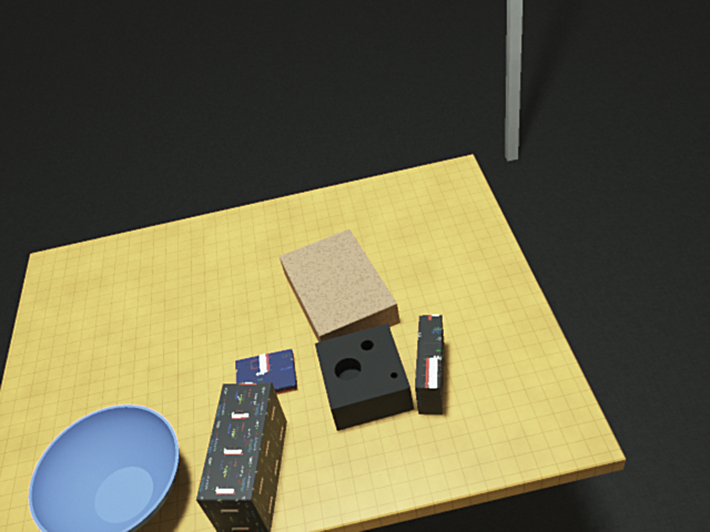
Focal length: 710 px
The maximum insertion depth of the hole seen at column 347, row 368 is 2.8 centimetres.
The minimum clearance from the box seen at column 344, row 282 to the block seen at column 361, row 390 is 1.6 centimetres.
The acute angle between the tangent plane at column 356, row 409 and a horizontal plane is 90 degrees.
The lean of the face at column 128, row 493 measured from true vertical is 90 degrees.
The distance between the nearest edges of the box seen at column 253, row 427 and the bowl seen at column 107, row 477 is 4.5 centimetres.
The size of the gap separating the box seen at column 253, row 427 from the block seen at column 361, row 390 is 6.4 centimetres.
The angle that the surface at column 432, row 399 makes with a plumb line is 0 degrees.
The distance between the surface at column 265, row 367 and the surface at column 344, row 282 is 17.7 centimetres.
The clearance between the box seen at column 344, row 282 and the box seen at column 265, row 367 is 4.1 centimetres.
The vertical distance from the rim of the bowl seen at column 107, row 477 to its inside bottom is 6.7 centimetres.
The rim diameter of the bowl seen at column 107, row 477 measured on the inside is 18.4 centimetres.
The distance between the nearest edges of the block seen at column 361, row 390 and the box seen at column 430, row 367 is 0.6 centimetres.
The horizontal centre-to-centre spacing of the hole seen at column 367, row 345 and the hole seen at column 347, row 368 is 4.6 centimetres.
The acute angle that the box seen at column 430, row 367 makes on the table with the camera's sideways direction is 84 degrees.
